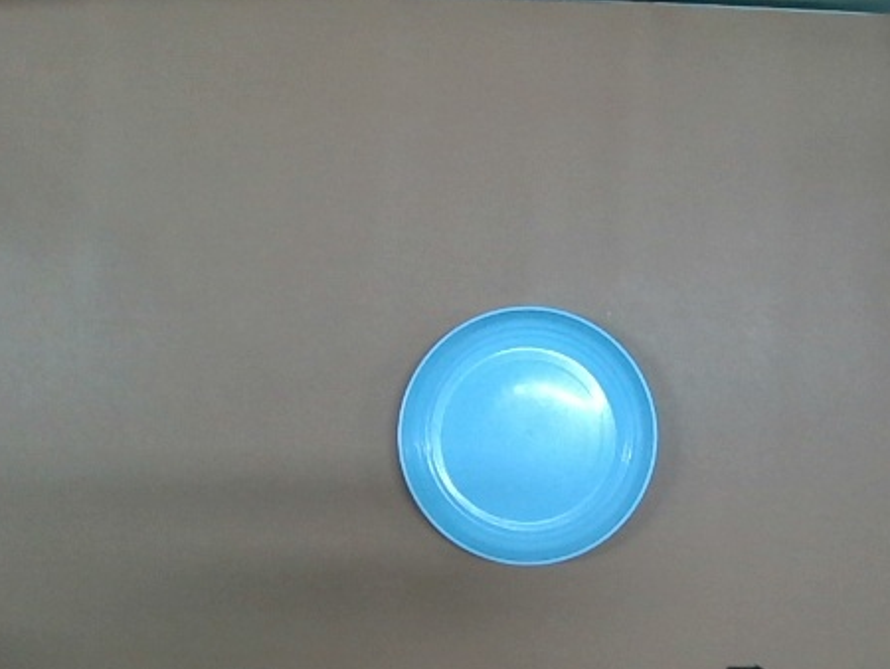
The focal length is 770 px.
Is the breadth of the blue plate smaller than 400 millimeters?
Yep
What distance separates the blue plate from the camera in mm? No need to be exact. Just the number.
602
